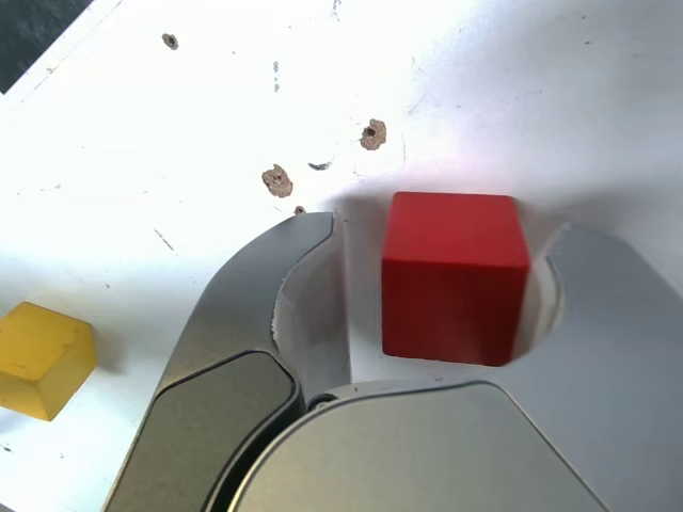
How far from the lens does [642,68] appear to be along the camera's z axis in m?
0.109

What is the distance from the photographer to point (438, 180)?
0.455 feet

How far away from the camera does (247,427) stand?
6.3cm

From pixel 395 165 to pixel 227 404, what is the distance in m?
0.098

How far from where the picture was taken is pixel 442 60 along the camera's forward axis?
4.64 inches

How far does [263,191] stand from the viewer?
0.510 feet

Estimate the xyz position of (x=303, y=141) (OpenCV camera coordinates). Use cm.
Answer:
(-1.2, -3.9, 14.1)

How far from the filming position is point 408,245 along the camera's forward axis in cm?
11.3

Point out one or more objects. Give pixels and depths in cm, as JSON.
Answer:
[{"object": "red cube", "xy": [454, 272], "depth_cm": 10.6}, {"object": "yellow cube", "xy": [43, 358], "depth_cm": 20.7}]

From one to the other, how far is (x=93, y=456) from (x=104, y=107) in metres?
0.310

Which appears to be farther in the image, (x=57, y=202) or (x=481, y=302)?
(x=57, y=202)

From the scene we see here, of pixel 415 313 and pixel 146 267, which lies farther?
pixel 146 267

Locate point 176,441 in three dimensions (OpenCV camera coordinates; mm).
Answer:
(-24, 28, 62)

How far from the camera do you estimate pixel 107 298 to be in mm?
212

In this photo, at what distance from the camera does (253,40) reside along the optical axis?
0.411 ft

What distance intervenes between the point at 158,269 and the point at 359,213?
3.98 inches

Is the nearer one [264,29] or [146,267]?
[264,29]
